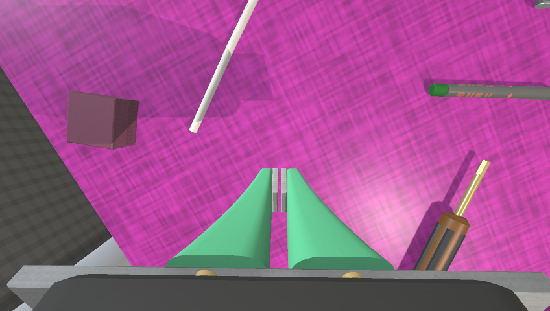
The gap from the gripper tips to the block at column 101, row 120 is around 4.5 inches.
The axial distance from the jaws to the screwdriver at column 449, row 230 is 1.1 inches.
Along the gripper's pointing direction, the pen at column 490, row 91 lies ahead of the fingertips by 2.9 inches.
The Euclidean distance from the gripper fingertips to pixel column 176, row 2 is 5.4 inches.
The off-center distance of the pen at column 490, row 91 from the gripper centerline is 5.3 inches to the right.
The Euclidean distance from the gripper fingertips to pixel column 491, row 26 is 6.9 inches.
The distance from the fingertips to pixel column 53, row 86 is 6.8 inches.
